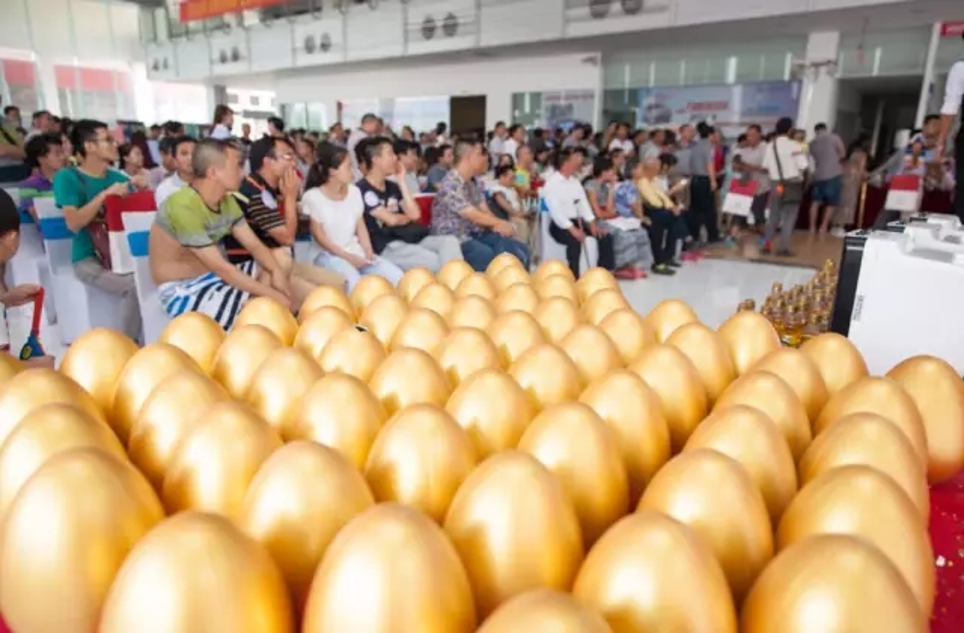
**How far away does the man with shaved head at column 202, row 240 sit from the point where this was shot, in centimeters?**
450.3

